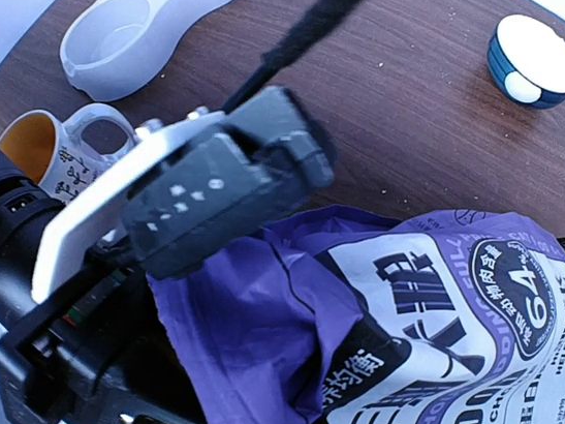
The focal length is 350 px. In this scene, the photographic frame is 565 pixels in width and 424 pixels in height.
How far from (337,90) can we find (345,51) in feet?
0.194

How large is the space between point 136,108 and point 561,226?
488 millimetres

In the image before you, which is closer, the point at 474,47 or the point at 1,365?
the point at 1,365

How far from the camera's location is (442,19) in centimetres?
37.5

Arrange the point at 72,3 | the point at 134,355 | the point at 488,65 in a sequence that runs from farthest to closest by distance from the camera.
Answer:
the point at 72,3, the point at 488,65, the point at 134,355

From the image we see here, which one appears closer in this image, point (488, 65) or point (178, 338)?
point (178, 338)

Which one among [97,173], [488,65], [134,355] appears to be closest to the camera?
[134,355]

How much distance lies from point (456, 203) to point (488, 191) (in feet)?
0.132

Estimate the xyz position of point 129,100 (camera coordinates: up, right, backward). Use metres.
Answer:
(0.132, -0.181, -0.374)

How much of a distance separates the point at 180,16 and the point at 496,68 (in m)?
0.371

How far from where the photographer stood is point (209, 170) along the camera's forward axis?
2.61 inches

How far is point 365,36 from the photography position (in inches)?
14.61

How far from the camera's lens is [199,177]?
0.220ft

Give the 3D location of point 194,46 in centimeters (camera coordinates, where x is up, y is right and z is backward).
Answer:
(20.3, -10.7, -38.9)

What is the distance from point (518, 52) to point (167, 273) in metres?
0.384

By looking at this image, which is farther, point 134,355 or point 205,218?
point 134,355

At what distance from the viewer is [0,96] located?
41.3cm

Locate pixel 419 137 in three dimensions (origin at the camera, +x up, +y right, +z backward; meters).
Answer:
(0.075, 0.138, -0.329)

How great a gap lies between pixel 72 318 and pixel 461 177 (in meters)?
0.334

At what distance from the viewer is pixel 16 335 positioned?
0.073 metres

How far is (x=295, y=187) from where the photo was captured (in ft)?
0.222

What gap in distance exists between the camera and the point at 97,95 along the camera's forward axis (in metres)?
0.368

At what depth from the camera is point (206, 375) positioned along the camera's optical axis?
0.236 ft
